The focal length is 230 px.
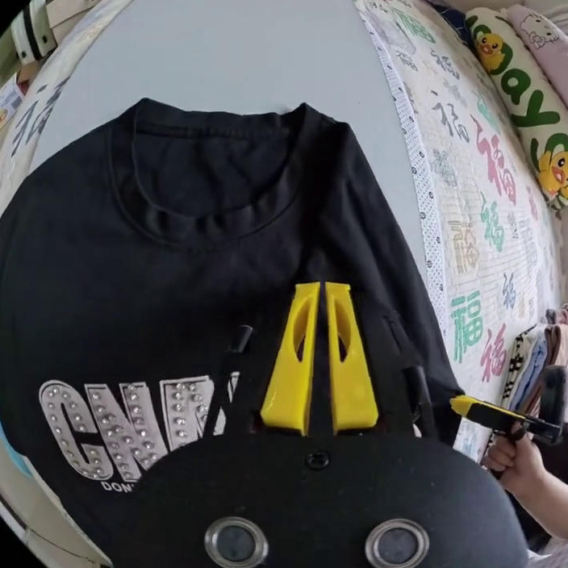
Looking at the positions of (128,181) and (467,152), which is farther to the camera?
(467,152)

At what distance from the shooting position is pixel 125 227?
16.8cm

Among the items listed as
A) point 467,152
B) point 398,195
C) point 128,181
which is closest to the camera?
point 128,181

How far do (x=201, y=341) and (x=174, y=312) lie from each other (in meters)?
0.033

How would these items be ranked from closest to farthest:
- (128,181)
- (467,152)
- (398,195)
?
(128,181)
(398,195)
(467,152)

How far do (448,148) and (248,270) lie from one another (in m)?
0.415

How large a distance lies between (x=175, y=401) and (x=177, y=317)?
0.075m

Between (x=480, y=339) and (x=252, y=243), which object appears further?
(x=480, y=339)

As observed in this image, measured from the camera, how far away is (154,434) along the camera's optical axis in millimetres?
167

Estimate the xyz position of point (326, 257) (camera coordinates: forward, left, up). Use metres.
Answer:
(0.214, -0.040, 0.025)

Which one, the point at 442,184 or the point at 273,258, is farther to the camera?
the point at 442,184

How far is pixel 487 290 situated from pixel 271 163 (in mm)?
427

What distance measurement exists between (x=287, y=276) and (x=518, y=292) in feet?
1.914

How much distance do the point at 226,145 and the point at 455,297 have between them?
14.50 inches

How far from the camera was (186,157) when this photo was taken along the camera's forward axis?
0.183 metres

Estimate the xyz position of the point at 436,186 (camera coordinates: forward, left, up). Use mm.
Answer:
(280, -231, 154)

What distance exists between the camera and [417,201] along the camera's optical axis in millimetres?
262

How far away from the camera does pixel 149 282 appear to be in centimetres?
17.4

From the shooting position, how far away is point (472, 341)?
29.9cm

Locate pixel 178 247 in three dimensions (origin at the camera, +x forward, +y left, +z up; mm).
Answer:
(180, 89, 30)

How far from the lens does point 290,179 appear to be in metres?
0.202

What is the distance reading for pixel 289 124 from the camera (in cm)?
20.5

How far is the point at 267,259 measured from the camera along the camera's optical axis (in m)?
0.200
